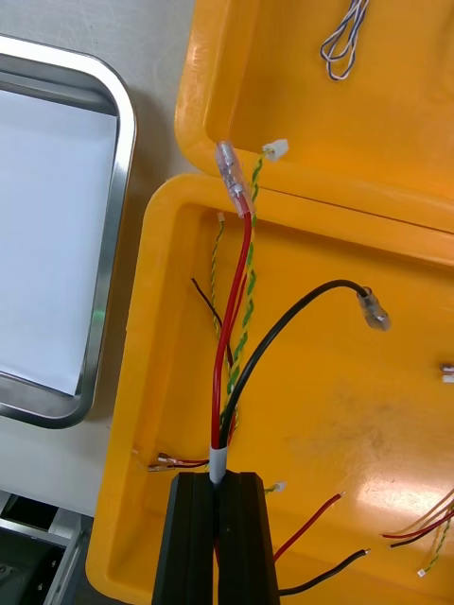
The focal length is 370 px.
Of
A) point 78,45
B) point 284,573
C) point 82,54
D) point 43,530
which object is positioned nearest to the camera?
point 82,54

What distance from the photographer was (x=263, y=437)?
0.296 meters

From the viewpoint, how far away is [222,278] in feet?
0.878

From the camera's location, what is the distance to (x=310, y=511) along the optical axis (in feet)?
1.014

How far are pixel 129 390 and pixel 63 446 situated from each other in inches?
5.94

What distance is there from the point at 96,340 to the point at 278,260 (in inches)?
5.46

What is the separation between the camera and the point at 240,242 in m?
0.260

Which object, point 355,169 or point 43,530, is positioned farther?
point 43,530

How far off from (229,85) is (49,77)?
11.6 centimetres

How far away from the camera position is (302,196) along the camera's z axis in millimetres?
185

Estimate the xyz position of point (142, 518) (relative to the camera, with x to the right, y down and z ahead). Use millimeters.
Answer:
(-66, 188, 322)

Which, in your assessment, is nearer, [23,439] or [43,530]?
[23,439]

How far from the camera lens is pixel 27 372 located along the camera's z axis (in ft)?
1.004

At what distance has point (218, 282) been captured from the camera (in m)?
0.269

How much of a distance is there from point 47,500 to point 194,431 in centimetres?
17.0

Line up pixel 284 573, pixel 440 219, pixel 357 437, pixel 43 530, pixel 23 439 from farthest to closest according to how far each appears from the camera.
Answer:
1. pixel 43 530
2. pixel 23 439
3. pixel 284 573
4. pixel 357 437
5. pixel 440 219

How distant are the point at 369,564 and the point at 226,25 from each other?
402 millimetres

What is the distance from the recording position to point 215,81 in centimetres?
17.7

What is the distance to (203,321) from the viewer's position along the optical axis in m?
0.278

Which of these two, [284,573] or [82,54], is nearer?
[82,54]

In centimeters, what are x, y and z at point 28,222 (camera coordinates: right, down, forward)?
(-14.0, -5.9, 27.4)

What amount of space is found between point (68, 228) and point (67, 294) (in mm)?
50

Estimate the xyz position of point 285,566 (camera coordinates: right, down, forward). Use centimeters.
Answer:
(5.6, 22.4, 31.2)
